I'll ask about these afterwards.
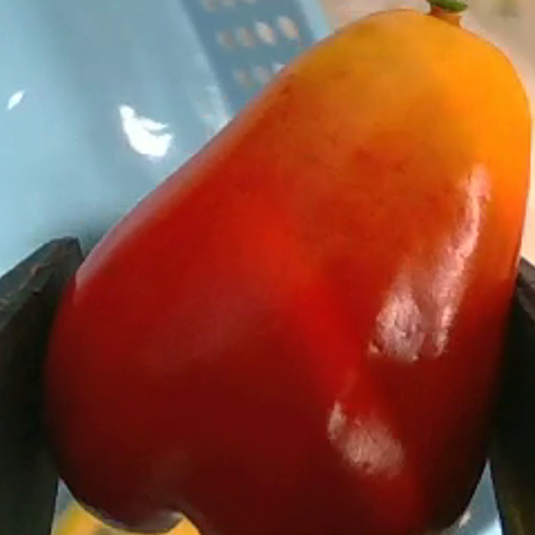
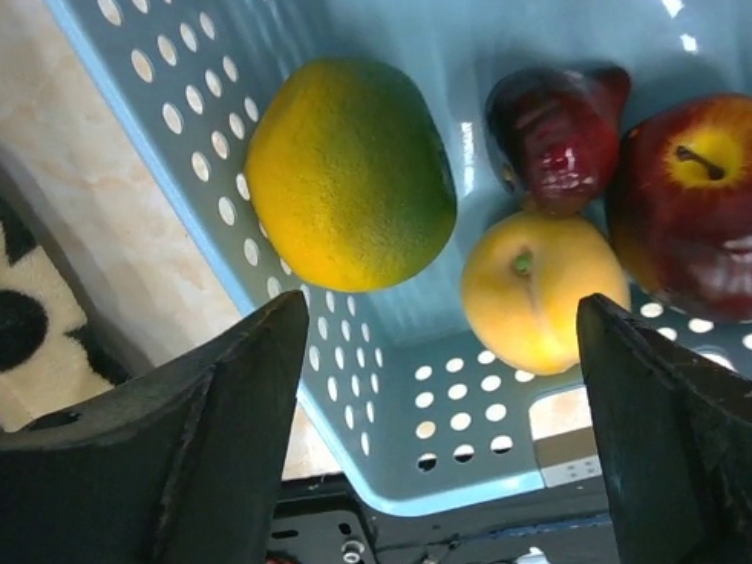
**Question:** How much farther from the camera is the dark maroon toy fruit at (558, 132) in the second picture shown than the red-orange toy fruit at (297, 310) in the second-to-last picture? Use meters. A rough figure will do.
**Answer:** 0.09 metres

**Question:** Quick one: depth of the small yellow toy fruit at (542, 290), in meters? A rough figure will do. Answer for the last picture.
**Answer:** about 0.21 metres

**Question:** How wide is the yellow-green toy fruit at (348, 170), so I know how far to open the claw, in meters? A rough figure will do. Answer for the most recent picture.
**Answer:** about 0.06 metres

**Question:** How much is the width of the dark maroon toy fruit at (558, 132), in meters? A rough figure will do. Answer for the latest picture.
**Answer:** about 0.04 metres

